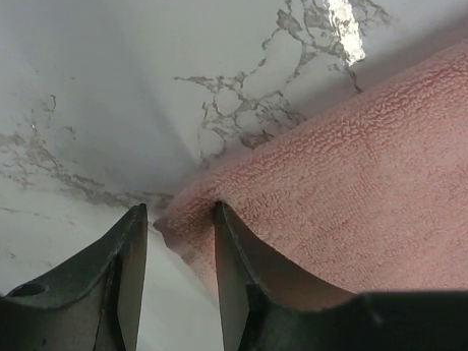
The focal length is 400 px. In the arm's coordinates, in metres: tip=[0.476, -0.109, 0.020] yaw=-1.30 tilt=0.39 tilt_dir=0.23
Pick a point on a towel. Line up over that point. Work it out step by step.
Towel: at (377, 195)
Spot straight below the gripper: (179, 209)
Gap right in the picture ~ 0.073 m
Gap up in the picture ~ 0.007 m
Picture right, in the arm's axes = (cos(yaw), sin(yaw)) = (cos(-1.30), sin(-1.30)) = (0.267, -0.964)
Picture up, in the arm's axes = (-sin(yaw), cos(yaw)) = (0.964, 0.267)
Move = gap right * picture right + gap up * picture up = 0.073 * (0.267, -0.964) + 0.007 * (0.964, 0.267) = (0.026, -0.069) m
Goal = tip + move = (0.476, -0.109) + (0.026, -0.069) = (0.502, -0.178) m
Distance to move = sqrt(0.026**2 + (-0.069)**2) = 0.074 m
Lined up already (within 0.02 m)? 0.074 >= 0.02, so no
